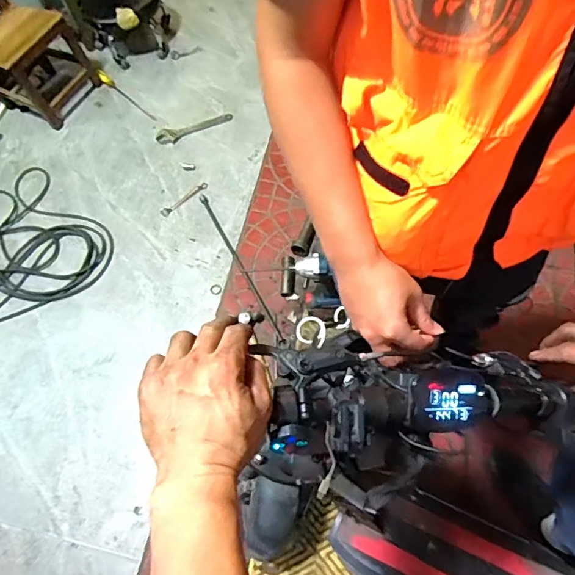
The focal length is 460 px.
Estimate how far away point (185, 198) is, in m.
1.540
